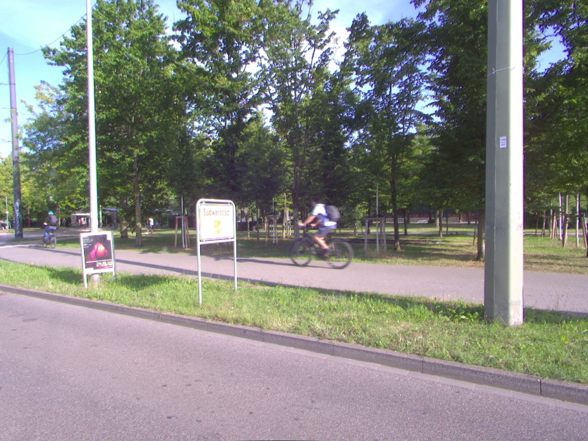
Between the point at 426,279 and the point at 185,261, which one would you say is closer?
the point at 426,279

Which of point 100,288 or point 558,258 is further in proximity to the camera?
point 558,258

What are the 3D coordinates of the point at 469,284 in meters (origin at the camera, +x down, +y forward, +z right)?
(1.21, 7.24, 3.44)

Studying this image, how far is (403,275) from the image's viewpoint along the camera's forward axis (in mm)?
8313

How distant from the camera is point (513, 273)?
4.67 metres

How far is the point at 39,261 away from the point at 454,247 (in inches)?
646

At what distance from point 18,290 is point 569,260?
584 inches

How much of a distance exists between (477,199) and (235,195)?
851cm

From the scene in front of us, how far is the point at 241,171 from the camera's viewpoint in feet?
46.1

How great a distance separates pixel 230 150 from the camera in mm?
14801

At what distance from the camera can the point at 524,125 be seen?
4759mm

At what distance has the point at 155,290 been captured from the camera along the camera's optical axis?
23.6 feet

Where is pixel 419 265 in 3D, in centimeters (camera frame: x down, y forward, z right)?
(117, 996, 338)

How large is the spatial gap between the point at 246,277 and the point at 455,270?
506 centimetres

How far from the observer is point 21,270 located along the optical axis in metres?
10.1

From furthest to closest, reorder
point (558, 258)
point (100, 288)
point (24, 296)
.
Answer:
point (558, 258), point (24, 296), point (100, 288)

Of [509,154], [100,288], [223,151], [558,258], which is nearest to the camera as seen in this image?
[509,154]

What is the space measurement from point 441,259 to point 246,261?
19.4 feet

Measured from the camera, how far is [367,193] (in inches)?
1112

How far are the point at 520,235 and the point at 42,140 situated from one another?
23.5 meters

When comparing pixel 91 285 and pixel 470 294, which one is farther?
pixel 91 285

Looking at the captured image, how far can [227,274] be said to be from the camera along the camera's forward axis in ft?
29.3

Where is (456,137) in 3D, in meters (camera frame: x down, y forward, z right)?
(-2.08, 9.69, 4.23)
